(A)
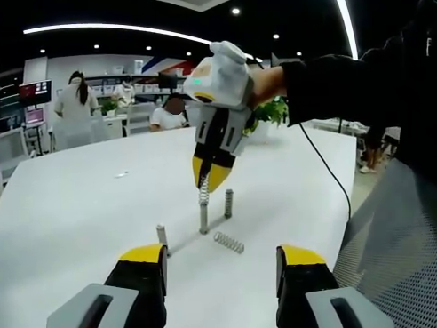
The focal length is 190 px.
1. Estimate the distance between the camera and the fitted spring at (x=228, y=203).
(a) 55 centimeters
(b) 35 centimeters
b
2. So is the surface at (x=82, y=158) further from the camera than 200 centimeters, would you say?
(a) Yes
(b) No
b
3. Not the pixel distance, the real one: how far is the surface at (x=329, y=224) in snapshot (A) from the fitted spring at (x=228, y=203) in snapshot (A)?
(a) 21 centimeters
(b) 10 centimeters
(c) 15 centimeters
a
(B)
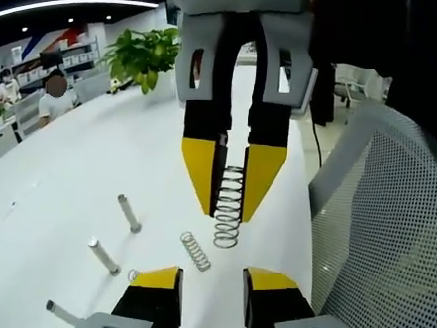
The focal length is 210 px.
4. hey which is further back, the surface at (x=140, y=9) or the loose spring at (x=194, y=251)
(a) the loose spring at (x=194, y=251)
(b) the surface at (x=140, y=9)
b
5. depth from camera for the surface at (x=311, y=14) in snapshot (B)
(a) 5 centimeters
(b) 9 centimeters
b
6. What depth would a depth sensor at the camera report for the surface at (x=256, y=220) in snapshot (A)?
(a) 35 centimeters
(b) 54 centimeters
a
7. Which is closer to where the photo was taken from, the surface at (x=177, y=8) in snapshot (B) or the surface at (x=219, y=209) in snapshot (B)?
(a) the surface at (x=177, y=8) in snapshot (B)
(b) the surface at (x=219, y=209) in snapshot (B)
b
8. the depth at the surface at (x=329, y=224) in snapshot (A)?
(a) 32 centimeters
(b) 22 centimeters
a
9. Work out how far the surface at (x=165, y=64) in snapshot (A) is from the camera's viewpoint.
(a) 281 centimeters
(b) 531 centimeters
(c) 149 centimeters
b
